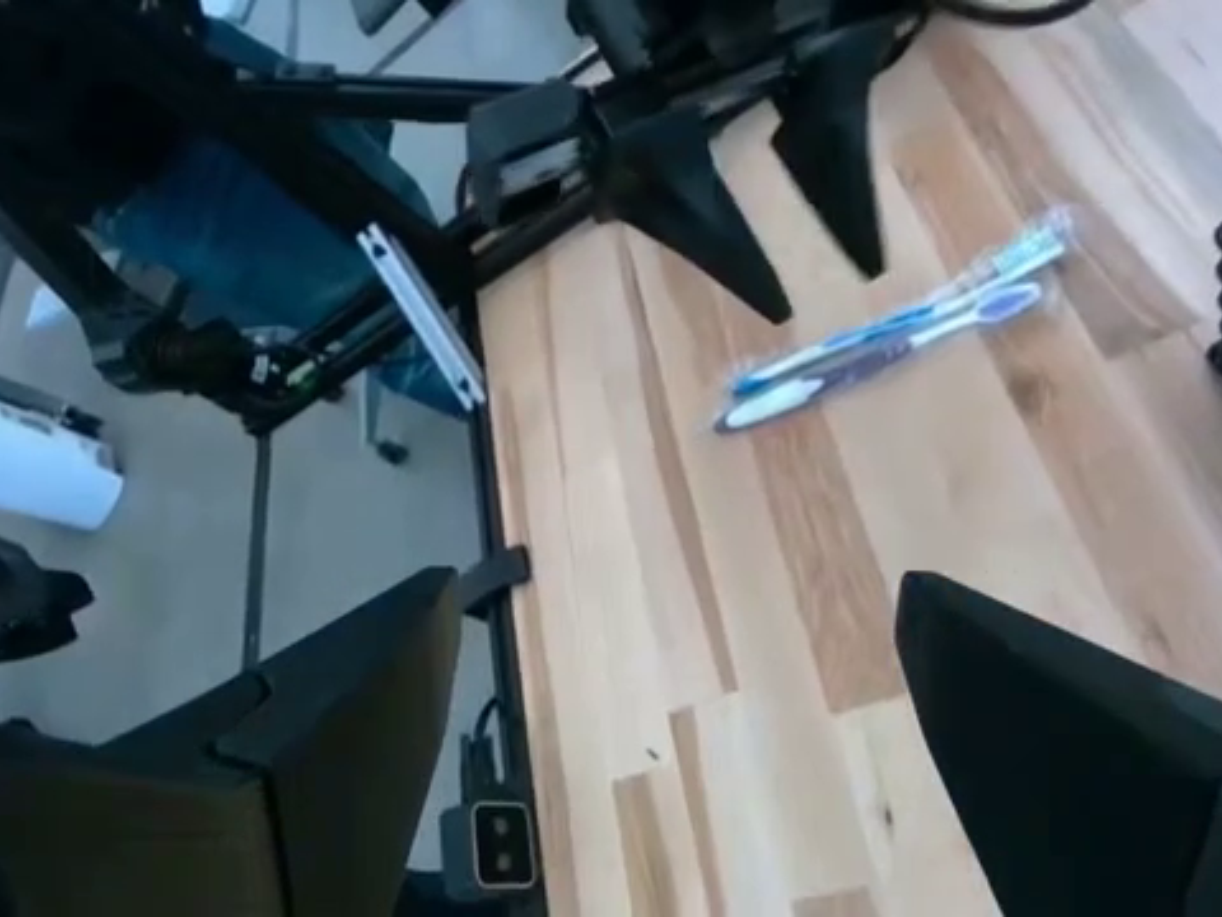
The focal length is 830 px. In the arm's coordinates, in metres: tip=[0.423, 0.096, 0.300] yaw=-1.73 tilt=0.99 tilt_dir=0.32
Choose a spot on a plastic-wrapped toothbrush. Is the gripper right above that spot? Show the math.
Plastic-wrapped toothbrush: at (1004, 266)
Spot straight below the gripper: (1067, 792)
Offset right in the image ≈ 0.031 m, ignoring height (the point only appears left of the landing spot because of the viewpoint)
Offset up in the image ≈ 0.247 m
Image right, in the arm's axes = (cos(yaw), sin(yaw)) = (cos(-1.73), sin(-1.73)) = (-0.159, -0.987)
Image up, in the arm's axes = (-sin(yaw), cos(yaw)) = (0.987, -0.159)
Move = offset right · image right + offset up · image up = 0.031 · (-0.159, -0.987) + 0.247 · (0.987, -0.159) = (0.239, -0.070) m
Goal = tip + move = (0.423, 0.096) + (0.239, -0.070) = (0.662, 0.026) m
Distance to move = √(0.239² + (-0.070)²) = 0.249 m
Lined up (within 0.02 m)? 0.249 ≥ 0.02, so no
